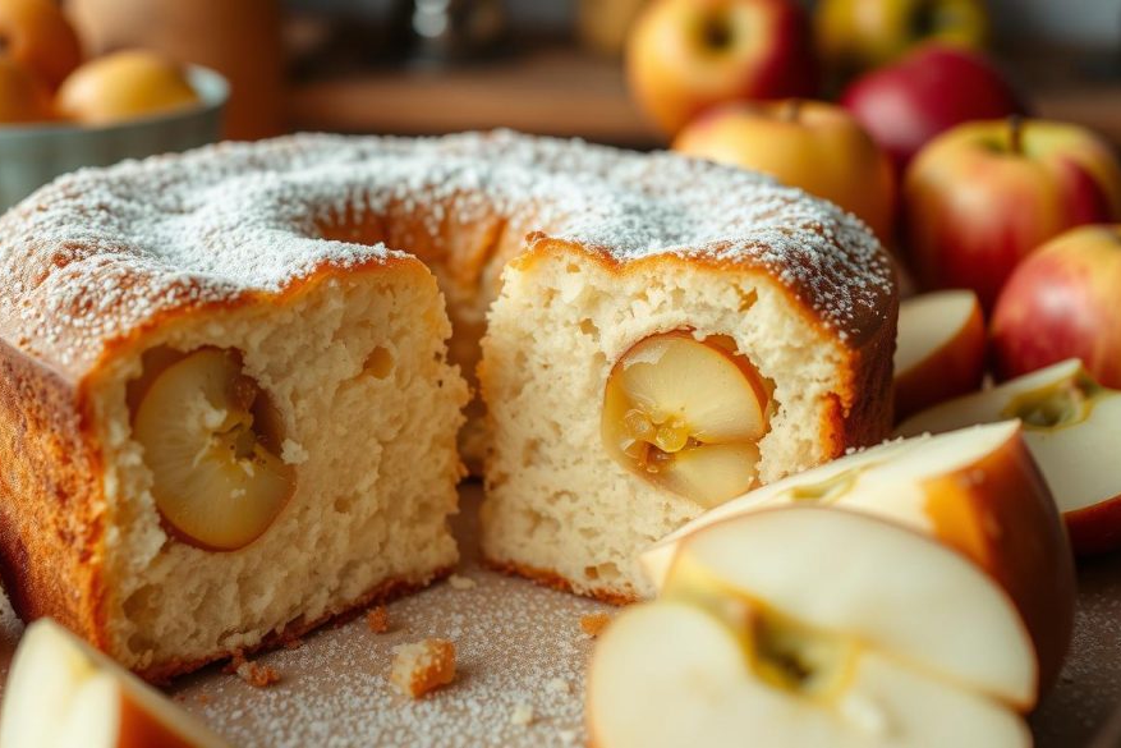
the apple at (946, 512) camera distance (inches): 16
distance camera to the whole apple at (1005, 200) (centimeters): 64
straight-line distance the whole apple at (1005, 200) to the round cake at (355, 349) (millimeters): 249
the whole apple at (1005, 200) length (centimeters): 7
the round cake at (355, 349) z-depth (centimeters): 49
